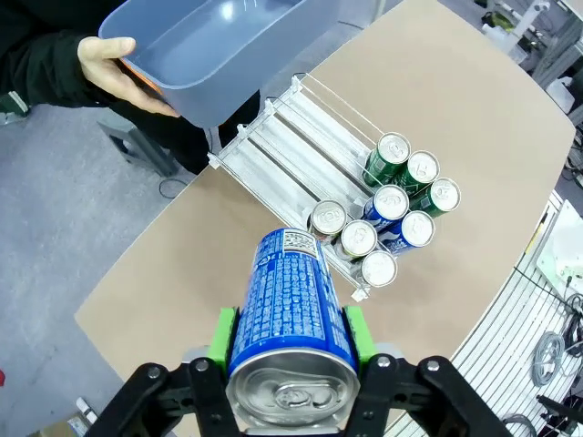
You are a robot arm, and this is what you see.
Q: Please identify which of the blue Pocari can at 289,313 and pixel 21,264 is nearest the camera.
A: Should be the blue Pocari can at 289,313.
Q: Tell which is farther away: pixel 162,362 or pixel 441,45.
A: The more distant is pixel 441,45.
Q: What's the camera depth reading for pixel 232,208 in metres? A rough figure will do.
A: Somewhere near 0.60 metres.
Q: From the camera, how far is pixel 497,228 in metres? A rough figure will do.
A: It's 0.59 metres away.
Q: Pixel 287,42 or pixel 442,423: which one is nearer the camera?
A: Pixel 442,423, I think.
